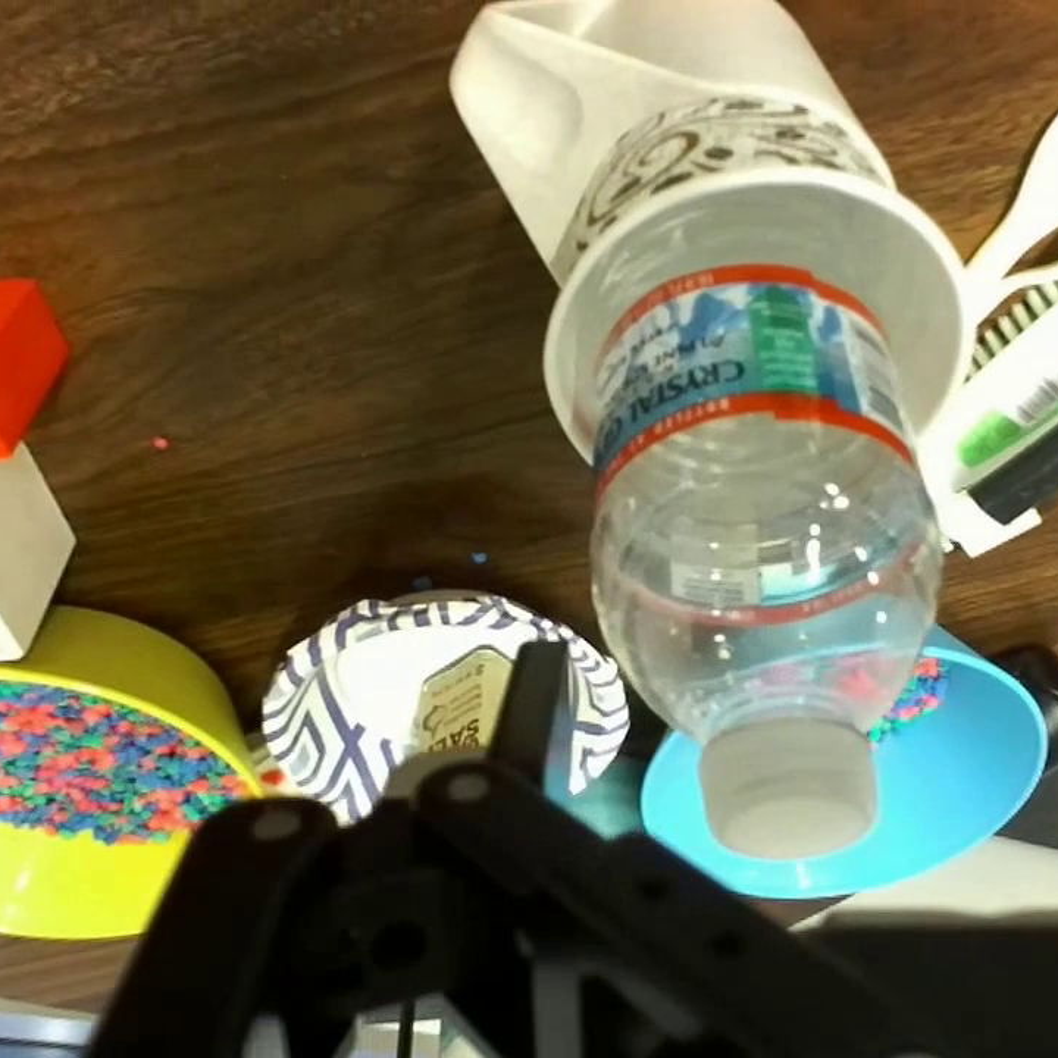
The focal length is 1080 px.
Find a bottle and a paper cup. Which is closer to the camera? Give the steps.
Bottle: pixel (763, 541), depth ≈ 17.0 cm
Paper cup: pixel (391, 681), depth ≈ 47.6 cm
Comparison: 17.0 < 47.6
Closer to the camera: bottle
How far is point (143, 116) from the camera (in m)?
0.32
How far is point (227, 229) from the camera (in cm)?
34.5
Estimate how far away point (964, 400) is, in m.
0.39
